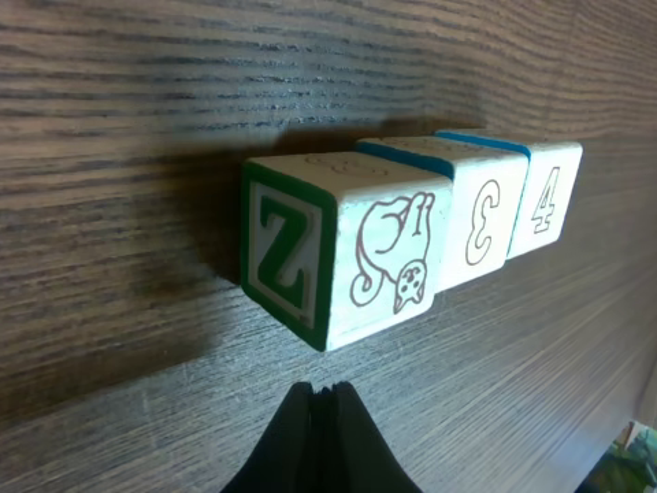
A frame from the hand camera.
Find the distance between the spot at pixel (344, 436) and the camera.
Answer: 6.8 centimeters
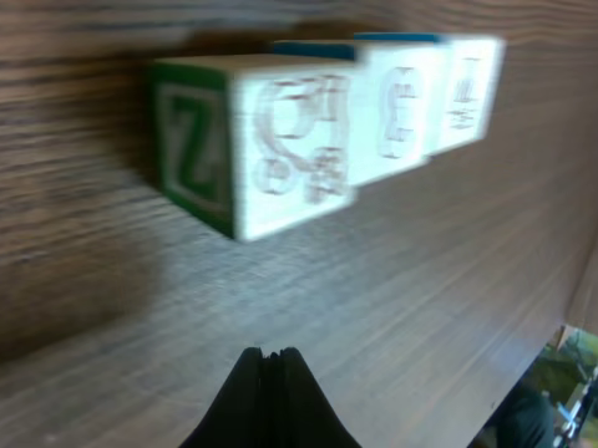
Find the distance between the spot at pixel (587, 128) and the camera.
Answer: 33.0 centimeters
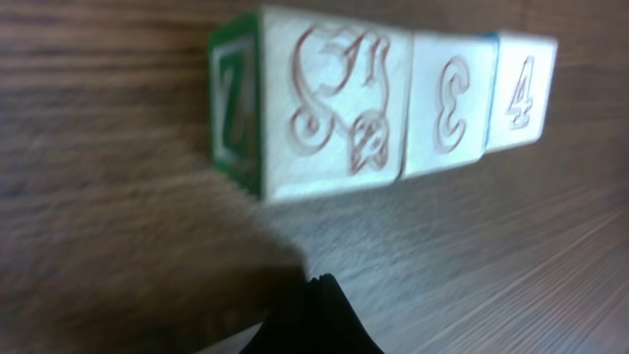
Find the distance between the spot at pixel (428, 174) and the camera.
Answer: 11.8 centimeters
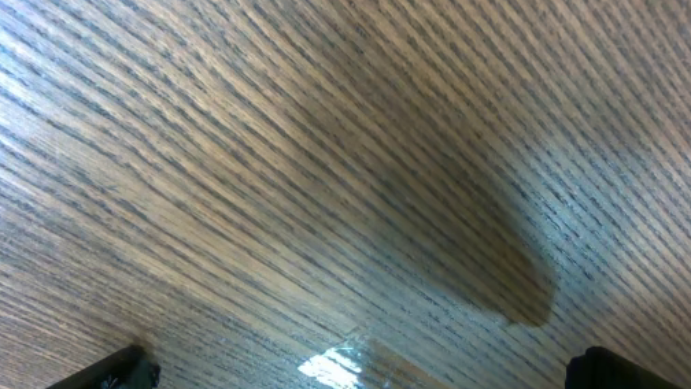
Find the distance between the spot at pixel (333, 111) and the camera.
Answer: 7.7 centimeters
